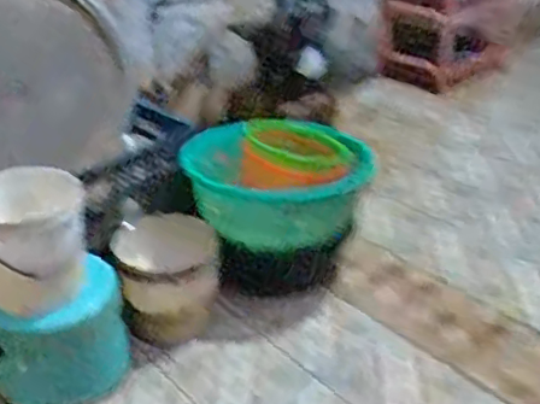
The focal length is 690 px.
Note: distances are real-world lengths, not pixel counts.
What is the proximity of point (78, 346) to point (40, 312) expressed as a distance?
13.4 centimetres

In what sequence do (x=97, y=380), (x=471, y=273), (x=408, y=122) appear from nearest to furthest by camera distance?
(x=97, y=380) → (x=471, y=273) → (x=408, y=122)

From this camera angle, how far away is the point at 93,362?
121.5 centimetres

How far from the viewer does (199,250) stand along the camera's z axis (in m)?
1.292

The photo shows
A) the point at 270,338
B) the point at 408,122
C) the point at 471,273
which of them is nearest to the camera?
the point at 270,338

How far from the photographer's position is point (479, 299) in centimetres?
143.5

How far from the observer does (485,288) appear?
4.881ft

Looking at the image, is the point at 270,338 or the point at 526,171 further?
the point at 526,171

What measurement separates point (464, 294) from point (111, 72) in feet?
2.985

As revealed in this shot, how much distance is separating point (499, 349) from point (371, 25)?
1431 millimetres

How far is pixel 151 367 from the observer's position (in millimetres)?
1258

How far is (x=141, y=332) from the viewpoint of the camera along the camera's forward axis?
4.248 feet

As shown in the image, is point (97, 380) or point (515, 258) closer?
point (97, 380)

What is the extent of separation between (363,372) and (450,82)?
5.080 feet

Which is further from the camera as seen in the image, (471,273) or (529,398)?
(471,273)

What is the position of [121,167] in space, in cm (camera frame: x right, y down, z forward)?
(-31.9, -7.4, 145.7)

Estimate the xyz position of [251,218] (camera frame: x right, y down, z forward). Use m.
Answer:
(-0.039, 0.034, 1.414)

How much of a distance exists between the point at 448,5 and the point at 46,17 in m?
1.381

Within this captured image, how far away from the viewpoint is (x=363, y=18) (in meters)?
2.391

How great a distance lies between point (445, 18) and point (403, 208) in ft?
2.661

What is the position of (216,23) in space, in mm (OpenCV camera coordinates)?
(-148, -493, 1878)

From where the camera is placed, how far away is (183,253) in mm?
1276

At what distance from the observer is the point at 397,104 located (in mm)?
2327
